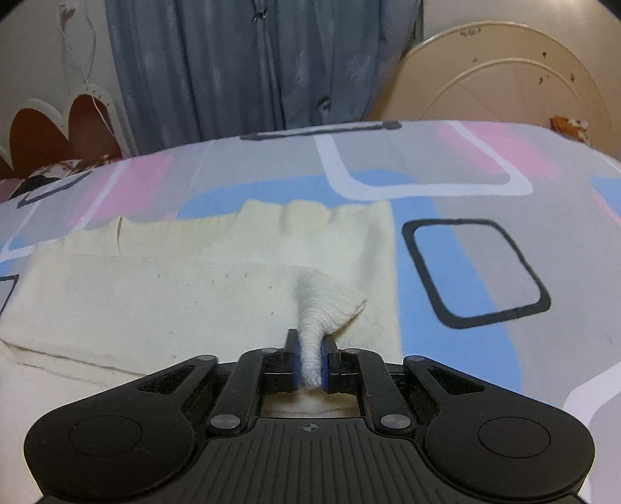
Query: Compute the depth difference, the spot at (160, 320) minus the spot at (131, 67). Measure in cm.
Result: -66 centimeters
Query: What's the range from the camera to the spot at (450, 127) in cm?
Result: 40 centimeters
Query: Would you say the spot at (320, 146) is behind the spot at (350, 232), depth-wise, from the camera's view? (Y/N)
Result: Y
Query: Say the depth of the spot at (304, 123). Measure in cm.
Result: 110 centimeters
